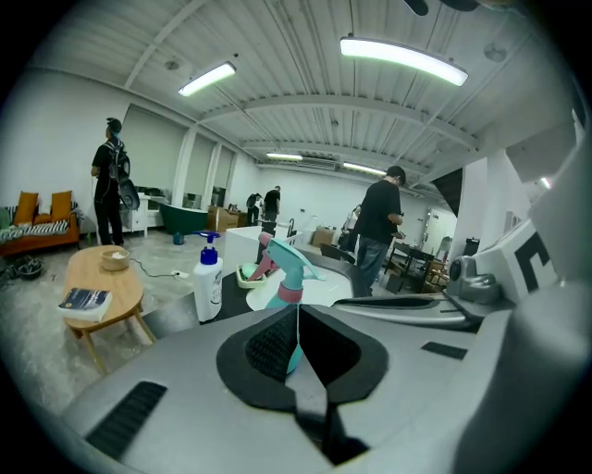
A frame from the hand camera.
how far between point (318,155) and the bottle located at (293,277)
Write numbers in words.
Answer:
four hundred sixty-one centimetres
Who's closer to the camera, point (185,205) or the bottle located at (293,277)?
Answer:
the bottle located at (293,277)
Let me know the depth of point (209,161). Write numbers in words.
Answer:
three hundred thirty-four centimetres
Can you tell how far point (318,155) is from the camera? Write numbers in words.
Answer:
three hundred ninety-four centimetres
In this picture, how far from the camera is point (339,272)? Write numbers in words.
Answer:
sixty-five centimetres
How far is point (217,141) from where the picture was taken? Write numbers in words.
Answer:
three hundred seventeen centimetres
